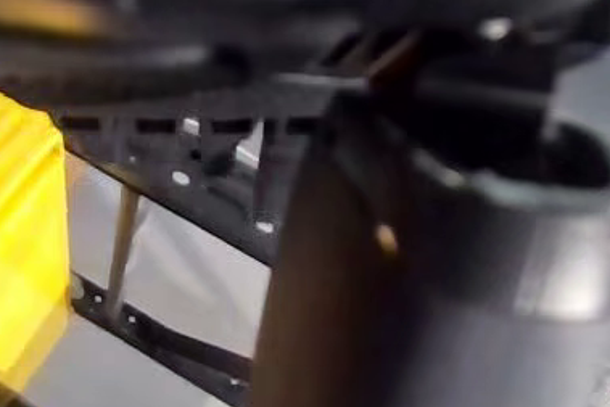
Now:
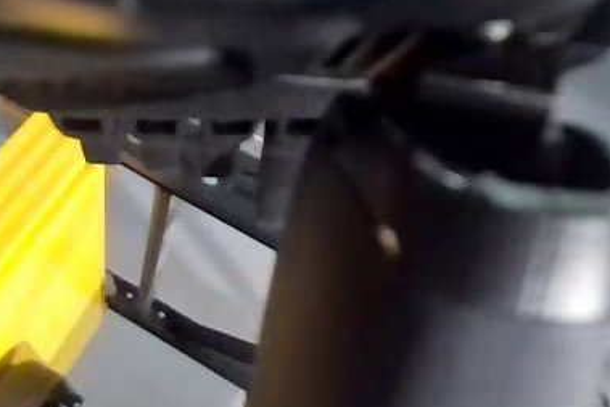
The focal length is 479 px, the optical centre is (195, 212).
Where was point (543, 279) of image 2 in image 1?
moved
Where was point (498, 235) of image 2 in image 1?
on the gripper
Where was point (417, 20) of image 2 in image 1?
on the gripper
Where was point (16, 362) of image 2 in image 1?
out of view
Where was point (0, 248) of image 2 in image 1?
out of view
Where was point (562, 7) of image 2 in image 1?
on the gripper
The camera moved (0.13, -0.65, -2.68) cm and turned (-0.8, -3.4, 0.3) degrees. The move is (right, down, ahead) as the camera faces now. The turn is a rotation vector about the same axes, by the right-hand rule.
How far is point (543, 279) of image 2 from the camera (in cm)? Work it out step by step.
Same point in image 1: it moved, so can't triangulate
Depth by eye ≈ 4.2 cm
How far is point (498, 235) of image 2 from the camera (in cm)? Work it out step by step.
Same point in image 1: it moves with the camera, so can't triangulate
Depth by eye ≈ 4.3 cm
